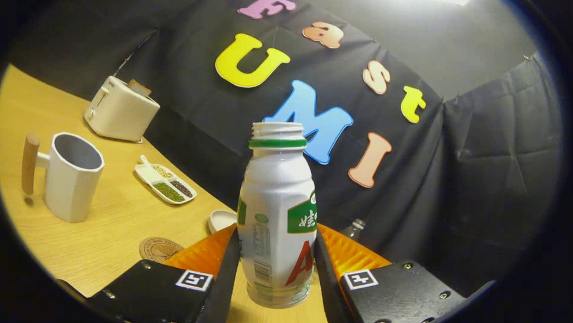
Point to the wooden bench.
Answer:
(96, 231)

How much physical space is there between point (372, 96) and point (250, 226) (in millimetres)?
1031

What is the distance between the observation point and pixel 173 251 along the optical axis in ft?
0.829

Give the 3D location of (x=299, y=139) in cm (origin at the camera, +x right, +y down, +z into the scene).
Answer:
(0.8, -1.5, 11.8)

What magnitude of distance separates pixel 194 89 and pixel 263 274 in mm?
951

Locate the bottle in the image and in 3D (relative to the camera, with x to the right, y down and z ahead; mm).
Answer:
[278,220], at (-5, 40, 109)

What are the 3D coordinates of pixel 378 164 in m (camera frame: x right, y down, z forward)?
(0.460, 0.023, 0.907)

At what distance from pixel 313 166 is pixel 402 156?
1.679ft

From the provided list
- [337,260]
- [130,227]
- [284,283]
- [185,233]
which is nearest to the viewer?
[337,260]

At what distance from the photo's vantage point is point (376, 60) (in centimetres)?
93.2

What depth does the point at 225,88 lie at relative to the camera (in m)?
0.825

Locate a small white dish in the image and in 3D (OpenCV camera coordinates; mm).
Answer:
[222, 220], at (-161, 174, 458)

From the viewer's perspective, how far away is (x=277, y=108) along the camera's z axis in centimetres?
84.3

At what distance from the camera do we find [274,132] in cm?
11.3

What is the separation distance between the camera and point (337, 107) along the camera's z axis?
881mm

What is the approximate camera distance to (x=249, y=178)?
0.116m

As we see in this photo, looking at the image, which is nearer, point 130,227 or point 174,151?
point 130,227

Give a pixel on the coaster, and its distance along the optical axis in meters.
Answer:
[159,248], 0.236 meters

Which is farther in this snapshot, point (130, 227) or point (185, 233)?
point (185, 233)

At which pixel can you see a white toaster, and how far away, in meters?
(121, 109), 0.418 meters

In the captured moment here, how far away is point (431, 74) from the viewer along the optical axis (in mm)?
999

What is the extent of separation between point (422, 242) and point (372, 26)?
5.242 feet

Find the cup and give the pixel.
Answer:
[71, 175]
